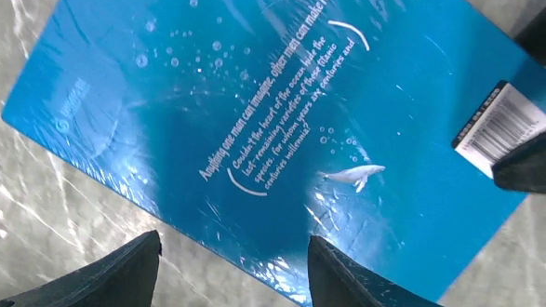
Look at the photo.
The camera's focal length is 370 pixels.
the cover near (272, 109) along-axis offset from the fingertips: 4.5 cm.
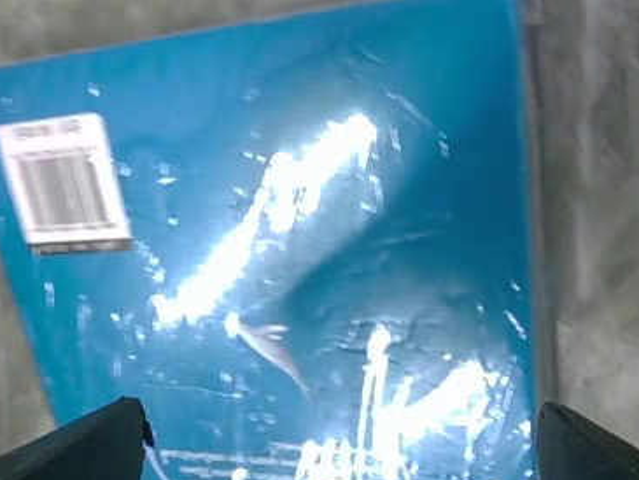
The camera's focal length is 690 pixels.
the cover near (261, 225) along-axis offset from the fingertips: 4.4 cm.
